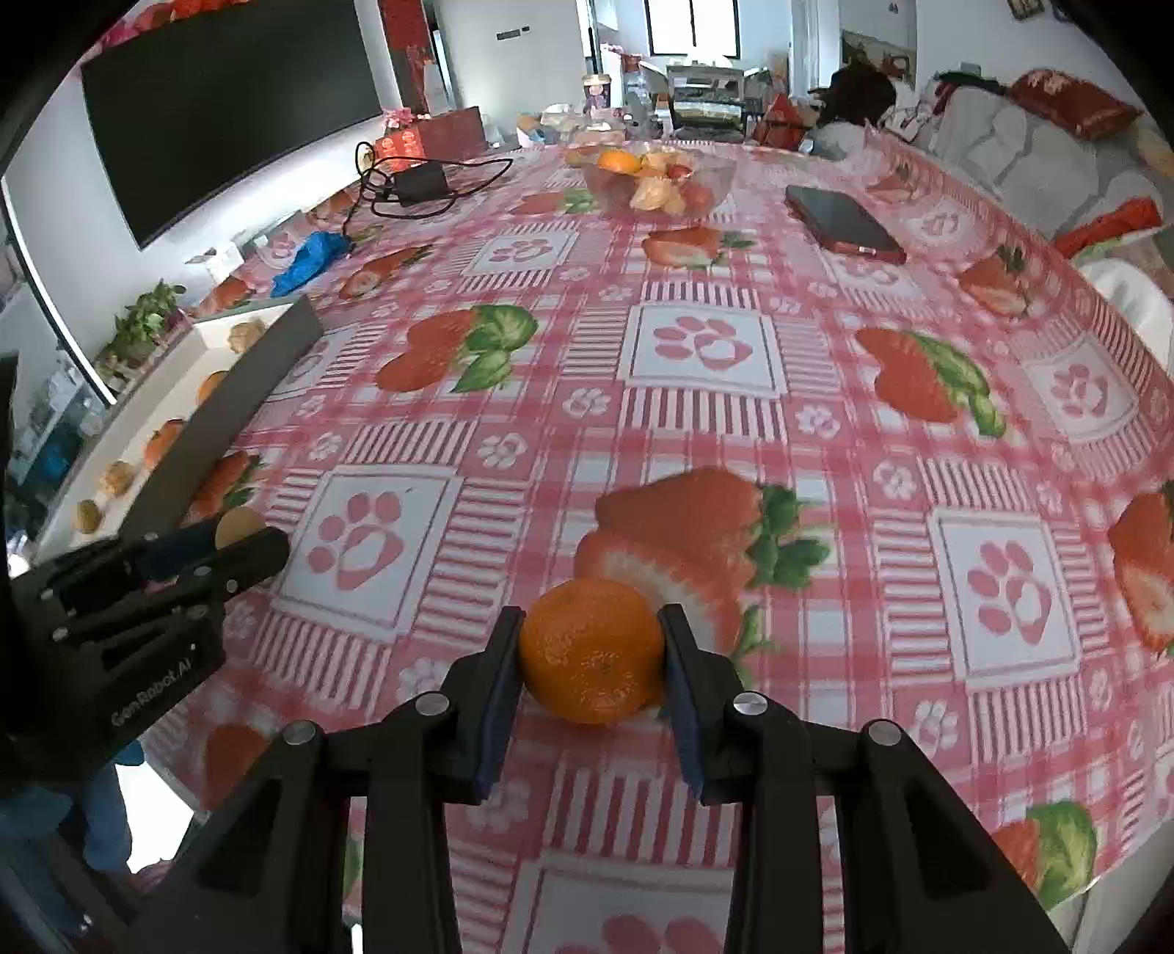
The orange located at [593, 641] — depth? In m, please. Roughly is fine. 0.09
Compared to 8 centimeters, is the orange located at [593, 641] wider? nope
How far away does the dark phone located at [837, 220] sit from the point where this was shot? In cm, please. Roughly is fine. 28
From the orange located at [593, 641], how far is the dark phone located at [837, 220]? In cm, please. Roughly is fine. 38
